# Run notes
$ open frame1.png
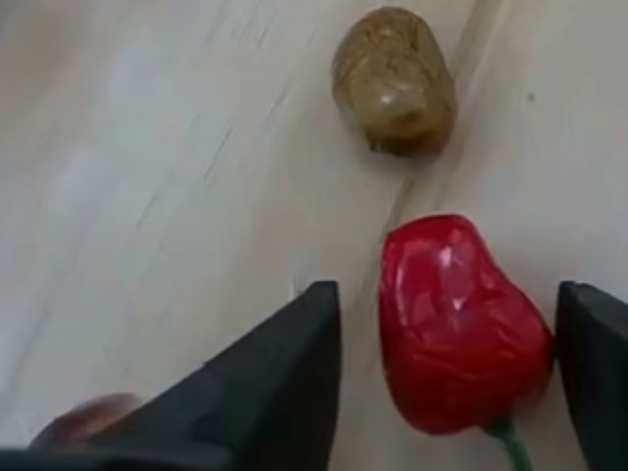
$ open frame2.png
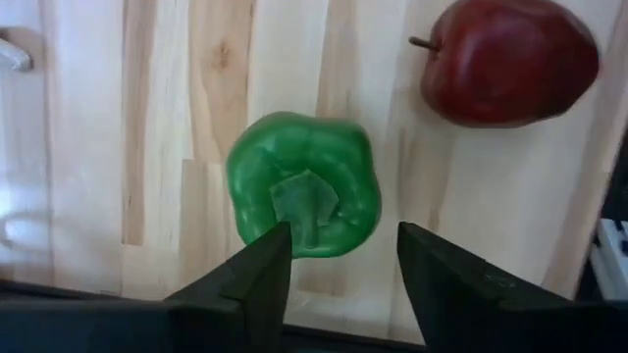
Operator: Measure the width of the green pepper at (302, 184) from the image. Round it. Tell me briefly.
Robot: The green pepper at (302, 184): about 6cm.
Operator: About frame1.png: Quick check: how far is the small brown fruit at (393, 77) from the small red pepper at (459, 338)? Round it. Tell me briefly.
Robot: Approximately 5cm.
